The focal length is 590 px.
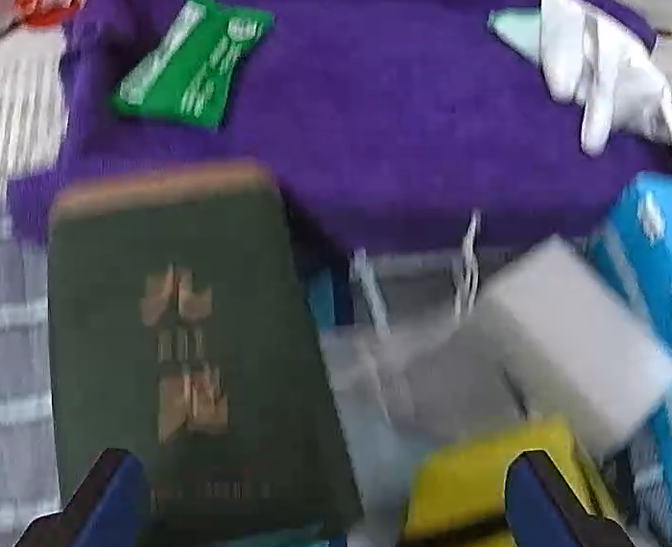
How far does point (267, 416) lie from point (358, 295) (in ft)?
0.331

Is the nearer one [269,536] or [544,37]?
[269,536]

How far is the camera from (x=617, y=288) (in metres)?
0.259

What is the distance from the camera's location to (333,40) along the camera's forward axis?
334 mm

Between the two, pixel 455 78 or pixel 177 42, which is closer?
pixel 177 42

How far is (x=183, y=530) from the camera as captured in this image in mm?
131

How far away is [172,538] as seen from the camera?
0.130 metres

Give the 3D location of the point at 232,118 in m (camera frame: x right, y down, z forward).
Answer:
(-0.051, -0.077, 0.285)

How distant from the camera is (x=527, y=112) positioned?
323 millimetres

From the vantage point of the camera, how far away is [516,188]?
242 millimetres

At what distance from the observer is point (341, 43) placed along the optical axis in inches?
13.16

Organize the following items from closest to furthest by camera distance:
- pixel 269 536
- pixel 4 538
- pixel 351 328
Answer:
pixel 269 536, pixel 4 538, pixel 351 328

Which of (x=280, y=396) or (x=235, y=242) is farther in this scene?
(x=235, y=242)

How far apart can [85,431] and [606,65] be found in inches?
12.23

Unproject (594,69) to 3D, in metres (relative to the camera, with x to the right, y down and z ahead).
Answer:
(0.147, -0.117, 0.300)

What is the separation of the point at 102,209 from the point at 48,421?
8.2cm

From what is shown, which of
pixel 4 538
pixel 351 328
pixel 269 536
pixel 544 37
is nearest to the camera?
pixel 269 536

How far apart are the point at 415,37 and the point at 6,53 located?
0.838ft

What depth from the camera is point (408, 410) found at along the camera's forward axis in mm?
220

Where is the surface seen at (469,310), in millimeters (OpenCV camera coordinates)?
(55, 15, 238)

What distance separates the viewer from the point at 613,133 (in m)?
0.315

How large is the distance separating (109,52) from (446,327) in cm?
20.4

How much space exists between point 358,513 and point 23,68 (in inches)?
12.08
